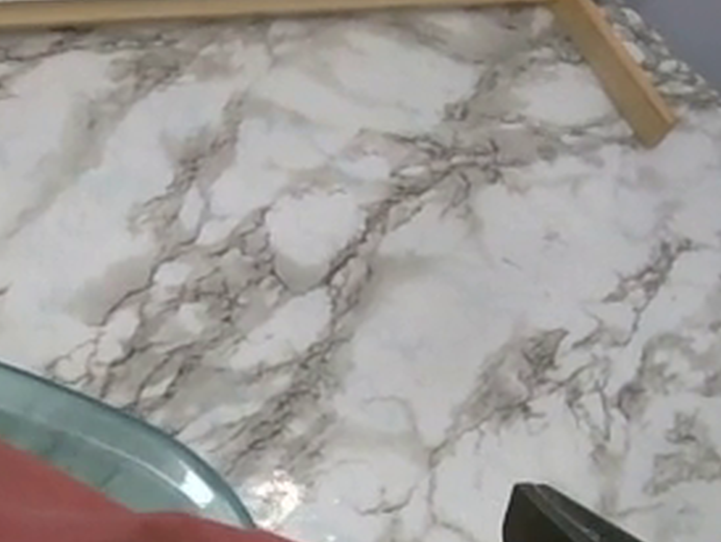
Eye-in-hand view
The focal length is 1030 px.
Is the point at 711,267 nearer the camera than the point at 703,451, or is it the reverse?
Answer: point at 703,451
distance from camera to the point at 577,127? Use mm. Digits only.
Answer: 710
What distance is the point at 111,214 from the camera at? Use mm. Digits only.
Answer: 511
